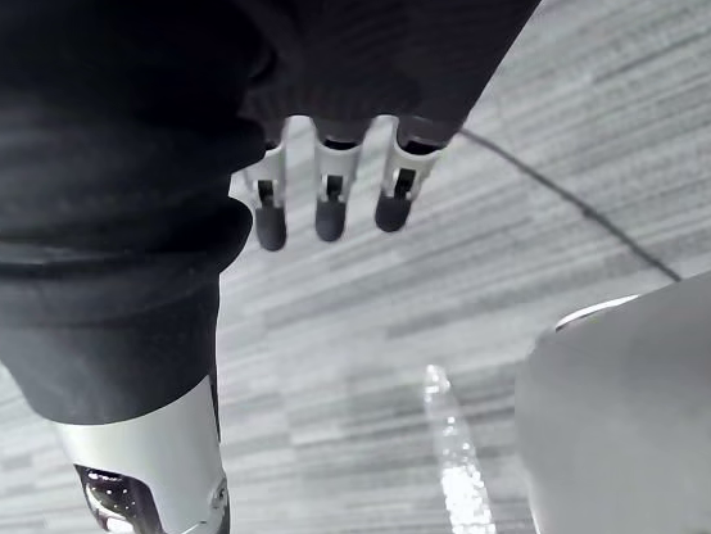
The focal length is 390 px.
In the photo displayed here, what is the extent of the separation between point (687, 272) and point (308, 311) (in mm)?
517

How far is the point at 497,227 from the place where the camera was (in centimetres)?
56.2

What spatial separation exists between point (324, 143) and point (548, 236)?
0.48 metres

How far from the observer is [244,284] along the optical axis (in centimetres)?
73.4

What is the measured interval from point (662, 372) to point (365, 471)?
554 mm

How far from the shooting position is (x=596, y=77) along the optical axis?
0.54m

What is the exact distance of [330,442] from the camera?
63.0 cm

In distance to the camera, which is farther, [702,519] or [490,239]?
[490,239]

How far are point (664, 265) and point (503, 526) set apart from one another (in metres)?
0.40

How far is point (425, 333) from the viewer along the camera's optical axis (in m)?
0.59

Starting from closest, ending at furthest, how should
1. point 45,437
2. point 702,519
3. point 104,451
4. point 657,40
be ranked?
1. point 104,451
2. point 702,519
3. point 657,40
4. point 45,437

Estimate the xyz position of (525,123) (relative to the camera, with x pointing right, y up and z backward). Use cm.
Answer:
(23.3, 19.6, -56.3)

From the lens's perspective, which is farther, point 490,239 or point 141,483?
point 490,239

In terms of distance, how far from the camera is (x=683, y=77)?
0.50m

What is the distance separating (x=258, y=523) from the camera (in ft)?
2.19

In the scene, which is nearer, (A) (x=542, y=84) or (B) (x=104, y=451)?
(B) (x=104, y=451)

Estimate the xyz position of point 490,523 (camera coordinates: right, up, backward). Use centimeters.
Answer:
(18.8, -35.5, -52.1)

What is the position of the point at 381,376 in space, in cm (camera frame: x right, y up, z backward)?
(4.1, -17.4, -60.7)

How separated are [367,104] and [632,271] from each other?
1.726 feet

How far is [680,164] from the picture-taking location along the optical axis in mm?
488

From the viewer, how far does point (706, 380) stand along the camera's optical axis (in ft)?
0.43

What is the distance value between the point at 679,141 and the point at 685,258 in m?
0.14

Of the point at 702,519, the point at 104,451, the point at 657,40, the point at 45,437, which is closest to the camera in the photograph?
the point at 104,451
